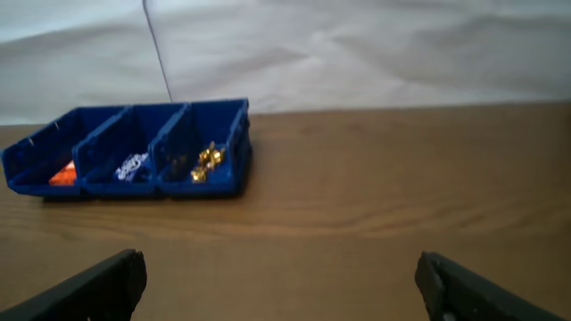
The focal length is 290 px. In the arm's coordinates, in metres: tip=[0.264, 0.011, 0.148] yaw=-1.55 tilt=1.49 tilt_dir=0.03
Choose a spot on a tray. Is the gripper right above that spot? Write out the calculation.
Tray: pixel (205, 189)
Going straight down, the gripper lands: below the image
Error right in the image ≈ -0.113 m
Error up in the image ≈ 0.215 m
Image right, in the arm's axes = (cos(yaw), sin(yaw)) = (cos(-1.55), sin(-1.55)) = (0.021, -1.000)
Image up, in the arm's axes = (-sin(yaw), cos(yaw)) = (1.000, 0.021)
Move = error right × image right + error up × image up = -0.113 × (0.021, -1.000) + 0.215 × (1.000, 0.021) = (0.213, 0.118) m
Target = tip + move = (0.264, 0.011) + (0.213, 0.118) = (0.477, 0.129) m
Length of the move = √(0.213² + 0.118²) = 0.244 m
Lined up (within 0.02 m)? 0.244 ≥ 0.02, so no
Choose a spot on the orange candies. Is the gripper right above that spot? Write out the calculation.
Orange candies: pixel (62, 175)
Going straight down, the gripper lands: below the image
Error right in the image ≈ -0.325 m
Error up in the image ≈ 0.256 m
Image right, in the arm's axes = (cos(yaw), sin(yaw)) = (cos(-1.55), sin(-1.55)) = (0.021, -1.000)
Image up, in the arm's axes = (-sin(yaw), cos(yaw)) = (1.000, 0.021)
Move = error right × image right + error up × image up = -0.325 × (0.021, -1.000) + 0.256 × (1.000, 0.021) = (0.249, 0.330) m
Target = tip + move = (0.264, 0.011) + (0.249, 0.330) = (0.513, 0.341) m
Length of the move = √(0.249² + 0.330²) = 0.413 m
Lined up (within 0.02 m)? 0.413 ≥ 0.02, so no
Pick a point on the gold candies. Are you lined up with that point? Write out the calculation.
Gold candies: pixel (204, 164)
Going straight down, the gripper lands: below the image
Error right in the image ≈ -0.137 m
Error up in the image ≈ 0.296 m
Image right, in the arm's axes = (cos(yaw), sin(yaw)) = (cos(-1.55), sin(-1.55)) = (0.021, -1.000)
Image up, in the arm's axes = (-sin(yaw), cos(yaw)) = (1.000, 0.021)
Move = error right × image right + error up × image up = -0.137 × (0.021, -1.000) + 0.296 × (1.000, 0.021) = (0.293, 0.143) m
Target = tip + move = (0.264, 0.011) + (0.293, 0.143) = (0.557, 0.154) m
Length of the move = √(0.293² + 0.143²) = 0.326 m
Lined up (within 0.02 m)? 0.326 ≥ 0.02, so no
